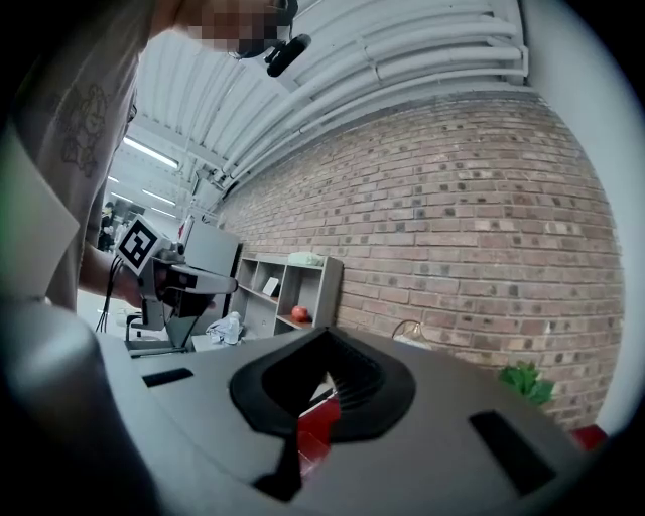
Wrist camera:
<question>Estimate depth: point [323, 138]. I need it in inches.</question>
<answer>about 48.3 in</answer>
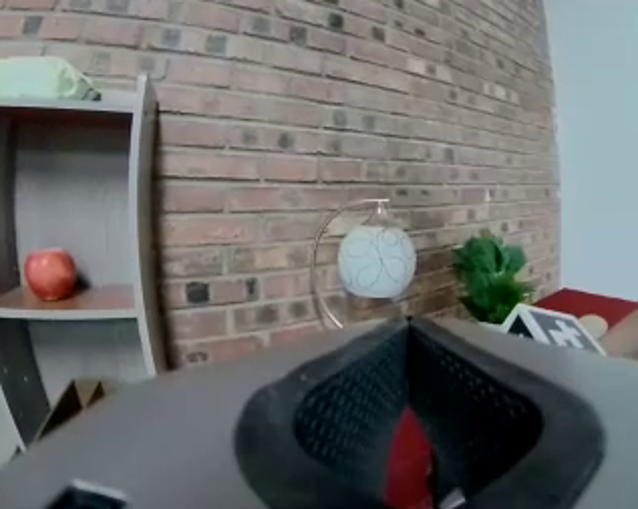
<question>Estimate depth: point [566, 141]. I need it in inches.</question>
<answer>about 37.1 in</answer>
